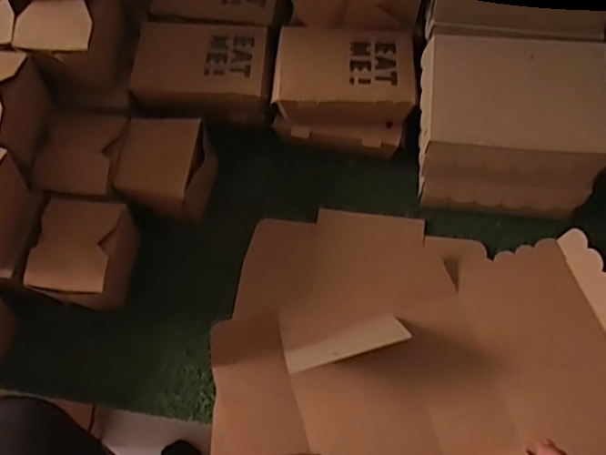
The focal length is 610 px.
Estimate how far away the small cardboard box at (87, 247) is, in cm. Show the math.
Opposite edges: (96, 202), (69, 302)
Real size: about 10.8 cm
Size in pixels = sqrt((96 - 69)^2 + (302 - 202)^2) = 104 px
Distance from the camera = focal length * real size / size in pixels = 610 * 10.8 / 104 = 63.3 cm
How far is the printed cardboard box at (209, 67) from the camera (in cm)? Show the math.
Opposite edges: (130, 75), (271, 75)
Real size: about 15.9 cm
Size in pixels = 271 - 130 = 141 px
Distance from the camera = focal length * real size / size in pixels = 610 * 15.9 / 141 = 68.8 cm
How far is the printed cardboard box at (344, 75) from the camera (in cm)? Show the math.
Opposite edges: (273, 77), (416, 83)
Real size: about 15.7 cm
Size in pixels = sqrt((416 - 273)^2 + (83 - 77)^2) = 143 px
Distance from the camera = focal length * real size / size in pixels = 610 * 15.7 / 143 = 67.0 cm
